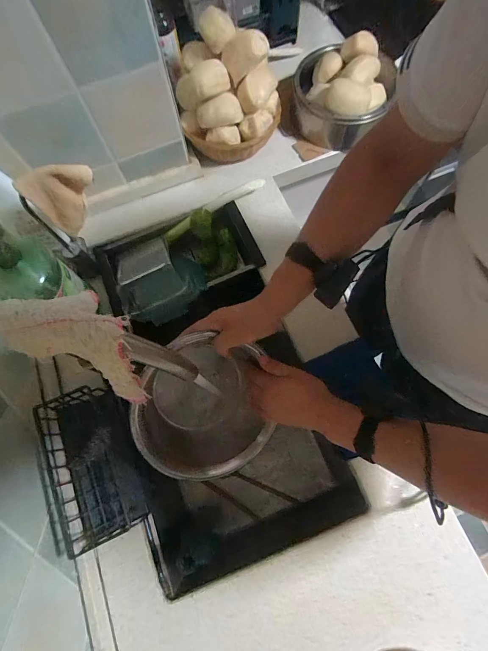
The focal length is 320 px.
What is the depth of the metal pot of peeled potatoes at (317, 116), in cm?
75.1
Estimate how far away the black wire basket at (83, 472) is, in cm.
53.5
